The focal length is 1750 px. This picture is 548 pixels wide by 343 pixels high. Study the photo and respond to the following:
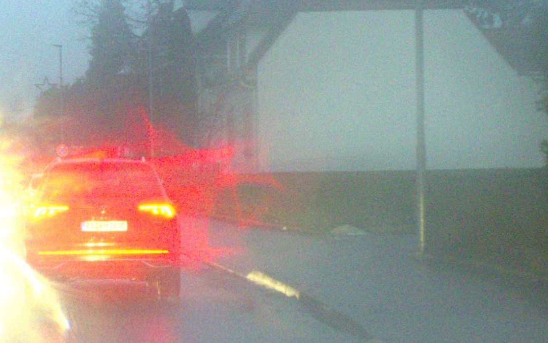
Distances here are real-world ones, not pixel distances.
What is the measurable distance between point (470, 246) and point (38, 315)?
7198 millimetres

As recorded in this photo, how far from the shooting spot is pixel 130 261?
1909 cm

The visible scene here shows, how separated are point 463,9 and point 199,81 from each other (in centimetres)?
985

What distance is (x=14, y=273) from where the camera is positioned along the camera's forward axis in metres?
18.9

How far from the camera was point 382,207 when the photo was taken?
113 feet

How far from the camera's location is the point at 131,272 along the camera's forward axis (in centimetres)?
1909

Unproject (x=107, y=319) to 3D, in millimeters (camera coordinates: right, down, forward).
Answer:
(-1817, 1603, 19016)

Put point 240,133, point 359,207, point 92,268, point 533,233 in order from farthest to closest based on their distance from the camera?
1. point 240,133
2. point 359,207
3. point 533,233
4. point 92,268

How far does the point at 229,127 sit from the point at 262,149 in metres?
1.41

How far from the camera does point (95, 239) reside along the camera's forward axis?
19096mm

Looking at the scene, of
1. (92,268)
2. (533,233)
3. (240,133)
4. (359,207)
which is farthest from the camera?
(240,133)

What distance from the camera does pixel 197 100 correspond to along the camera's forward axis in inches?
2430

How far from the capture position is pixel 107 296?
19060 millimetres

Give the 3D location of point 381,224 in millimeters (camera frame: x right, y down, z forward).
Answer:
(2127, 1048, 34581)

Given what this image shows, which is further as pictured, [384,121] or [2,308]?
[384,121]

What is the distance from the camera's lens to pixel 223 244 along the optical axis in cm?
1927

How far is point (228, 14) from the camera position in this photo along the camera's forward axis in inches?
3138

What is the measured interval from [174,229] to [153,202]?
1.21 ft

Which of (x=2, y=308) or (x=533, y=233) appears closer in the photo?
(x=2, y=308)

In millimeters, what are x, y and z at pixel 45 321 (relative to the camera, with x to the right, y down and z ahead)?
(-2473, 1607, 18806)

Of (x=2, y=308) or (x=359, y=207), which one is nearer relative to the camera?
(x=2, y=308)

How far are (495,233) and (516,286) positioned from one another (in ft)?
3.26

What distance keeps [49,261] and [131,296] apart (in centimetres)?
97
